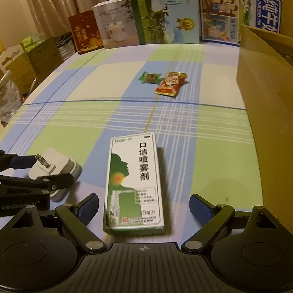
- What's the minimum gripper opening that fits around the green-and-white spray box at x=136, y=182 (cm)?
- It's about 4.9 centimeters across.
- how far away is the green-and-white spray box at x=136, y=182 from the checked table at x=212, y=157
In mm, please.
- About 108 millimeters apart.
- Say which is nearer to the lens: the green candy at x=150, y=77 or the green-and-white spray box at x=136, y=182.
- The green-and-white spray box is nearer the lens.
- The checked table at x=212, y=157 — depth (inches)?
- 7.9 inches.
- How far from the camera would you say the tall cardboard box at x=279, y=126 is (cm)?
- About 12.2 centimeters.
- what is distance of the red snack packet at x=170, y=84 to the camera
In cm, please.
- Its depth is about 28.5 centimeters.
